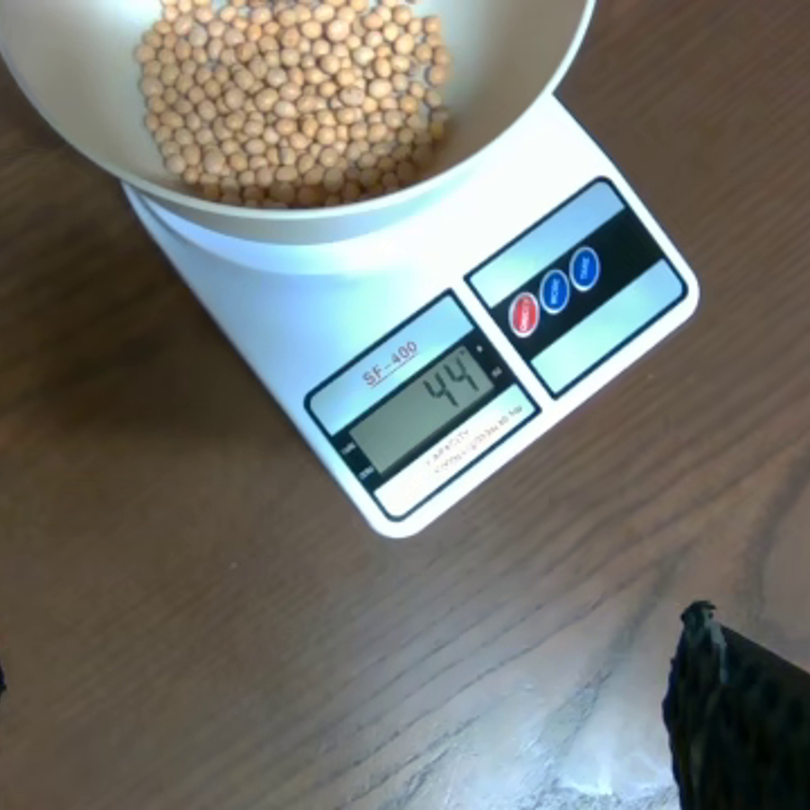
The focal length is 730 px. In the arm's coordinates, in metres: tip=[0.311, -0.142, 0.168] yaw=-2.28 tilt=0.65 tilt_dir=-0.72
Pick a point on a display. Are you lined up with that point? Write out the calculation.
Display: at (451, 385)
Spot straight below the gripper: (332, 590)
Gap right in the image ≈ 0.041 m
Gap up in the image ≈ 0.072 m
Image right, in the arm's axes = (cos(yaw), sin(yaw)) = (cos(-2.28), sin(-2.28)) = (-0.651, -0.759)
Image up, in the arm's axes = (-sin(yaw), cos(yaw)) = (0.759, -0.651)
Move = gap right × image right + gap up × image up = 0.041 × (-0.651, -0.759) + 0.072 × (0.759, -0.651) = (0.028, -0.078) m
Goal = tip + move = (0.311, -0.142) + (0.028, -0.078) = (0.339, -0.220) m
Length of the move = √(0.028² + (-0.078)²) = 0.083 m
Lined up (within 0.02 m)? 0.083 ≥ 0.02, so no
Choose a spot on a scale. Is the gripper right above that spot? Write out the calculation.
Scale: at (451, 325)
Spot straight below the gripper: (332, 590)
Gap right in the image ≈ 0.041 m
Gap up in the image ≈ 0.093 m
Image right, in the arm's axes = (cos(yaw), sin(yaw)) = (cos(-2.28), sin(-2.28)) = (-0.651, -0.759)
Image up, in the arm's axes = (-sin(yaw), cos(yaw)) = (0.759, -0.651)
Move = gap right × image right + gap up × image up = 0.041 × (-0.651, -0.759) + 0.093 × (0.759, -0.651) = (0.044, -0.092) m
Goal = tip + move = (0.311, -0.142) + (0.044, -0.092) = (0.355, -0.234) m
Length of the move = √(0.044² + (-0.092)²) = 0.102 m
Lined up (within 0.02 m)? 0.102 ≥ 0.02, so no
